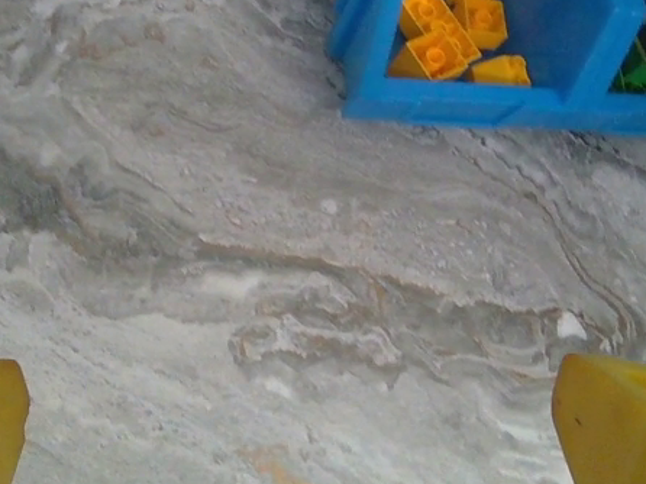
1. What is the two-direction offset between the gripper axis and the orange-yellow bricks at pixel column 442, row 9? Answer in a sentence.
The move is 11.4 cm to the right and 0.3 cm up.
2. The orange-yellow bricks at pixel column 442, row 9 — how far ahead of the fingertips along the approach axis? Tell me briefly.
36.0 cm.
